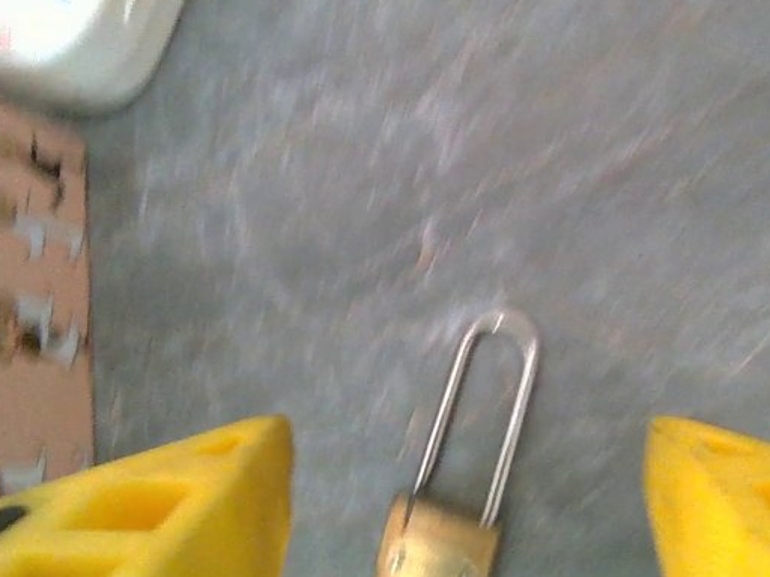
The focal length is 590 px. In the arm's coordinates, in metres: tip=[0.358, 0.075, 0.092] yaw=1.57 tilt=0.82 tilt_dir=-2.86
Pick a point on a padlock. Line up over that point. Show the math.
Padlock: at (435, 549)
Where the gripper would land: (549, 436)
Offset right in the picture: about -0.029 m
Offset up in the picture: about -0.027 m
Picture right, in the arm's axes = (cos(yaw), sin(yaw)) = (cos(1.57), sin(1.57)) = (0.001, 1.000)
Picture up, in the arm's axes = (-sin(yaw), cos(yaw)) = (-1.000, 0.001)
Move = offset right * picture right + offset up * picture up = -0.029 * (0.001, 1.000) + (-0.027) * (-1.000, 0.001) = (0.027, -0.029) m
Target = tip + move = (0.358, 0.075) + (0.027, -0.029) = (0.385, 0.046) m
Length of the move = sqrt(0.027^2 + (-0.029)^2) = 0.040 m
Lined up before moving (within 0.02 m)? 0.040 >= 0.02, so no
